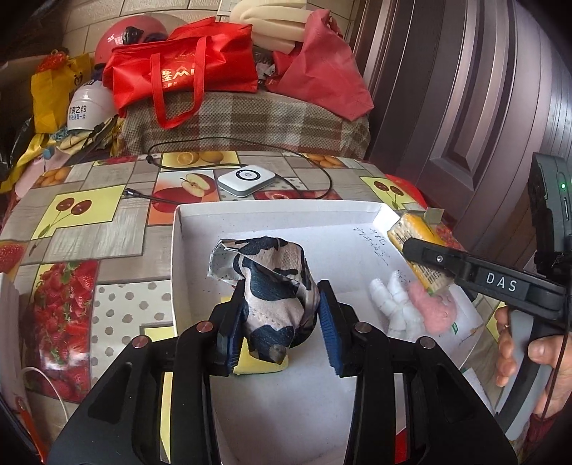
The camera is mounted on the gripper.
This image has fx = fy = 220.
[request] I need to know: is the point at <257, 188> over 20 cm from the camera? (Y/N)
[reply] Y
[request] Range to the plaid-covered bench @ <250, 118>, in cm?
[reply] 50.8 cm
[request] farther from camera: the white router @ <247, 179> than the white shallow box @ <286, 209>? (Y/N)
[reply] Y
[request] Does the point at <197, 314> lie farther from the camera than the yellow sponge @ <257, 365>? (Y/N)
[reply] Y
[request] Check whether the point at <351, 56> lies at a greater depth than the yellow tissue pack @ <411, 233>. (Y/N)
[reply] Y
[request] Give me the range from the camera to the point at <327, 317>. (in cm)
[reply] 8.6 cm
